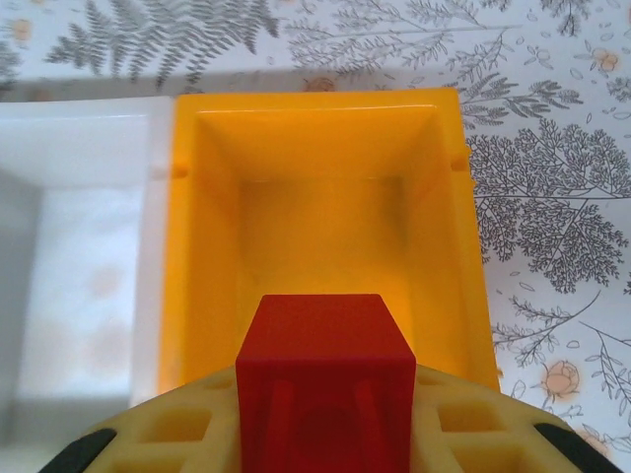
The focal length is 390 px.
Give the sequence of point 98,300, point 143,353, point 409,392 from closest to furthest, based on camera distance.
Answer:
point 409,392 → point 143,353 → point 98,300

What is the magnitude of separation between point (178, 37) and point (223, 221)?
15.1 centimetres

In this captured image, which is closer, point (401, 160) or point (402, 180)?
point (401, 160)

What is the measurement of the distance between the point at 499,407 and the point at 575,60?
0.272 metres

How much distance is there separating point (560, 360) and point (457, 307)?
111 millimetres

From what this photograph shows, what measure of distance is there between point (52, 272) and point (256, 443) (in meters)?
0.217

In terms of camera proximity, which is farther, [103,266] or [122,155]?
[103,266]

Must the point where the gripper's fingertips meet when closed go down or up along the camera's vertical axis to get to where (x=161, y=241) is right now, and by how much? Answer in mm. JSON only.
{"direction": "up", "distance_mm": 33}

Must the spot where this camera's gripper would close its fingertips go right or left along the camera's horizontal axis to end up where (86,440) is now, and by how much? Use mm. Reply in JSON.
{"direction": "left", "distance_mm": 38}

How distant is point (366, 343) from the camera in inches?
2.78

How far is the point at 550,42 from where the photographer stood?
254 mm

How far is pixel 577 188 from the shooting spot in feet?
0.760

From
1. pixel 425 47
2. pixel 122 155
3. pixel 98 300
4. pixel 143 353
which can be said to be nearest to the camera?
pixel 143 353

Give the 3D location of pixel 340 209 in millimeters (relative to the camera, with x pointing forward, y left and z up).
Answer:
(227, -13, 16)

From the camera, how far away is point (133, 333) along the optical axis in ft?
0.463

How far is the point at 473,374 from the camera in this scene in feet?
0.450

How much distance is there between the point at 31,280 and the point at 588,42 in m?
0.381

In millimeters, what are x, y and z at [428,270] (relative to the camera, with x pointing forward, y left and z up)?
(183, -52, -16)

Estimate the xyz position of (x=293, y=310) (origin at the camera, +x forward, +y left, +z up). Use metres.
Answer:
(0.088, 0.006, -0.017)

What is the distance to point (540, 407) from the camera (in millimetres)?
205

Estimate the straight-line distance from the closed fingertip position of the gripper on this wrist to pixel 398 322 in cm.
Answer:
12.8

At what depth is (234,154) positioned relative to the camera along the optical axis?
18.9cm

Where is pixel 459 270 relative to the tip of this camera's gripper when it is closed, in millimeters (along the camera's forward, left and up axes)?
(52, -52, 23)

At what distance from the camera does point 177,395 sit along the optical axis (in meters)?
0.075

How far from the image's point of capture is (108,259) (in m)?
0.224

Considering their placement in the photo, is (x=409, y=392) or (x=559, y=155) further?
(x=559, y=155)

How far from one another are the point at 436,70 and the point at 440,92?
105 mm
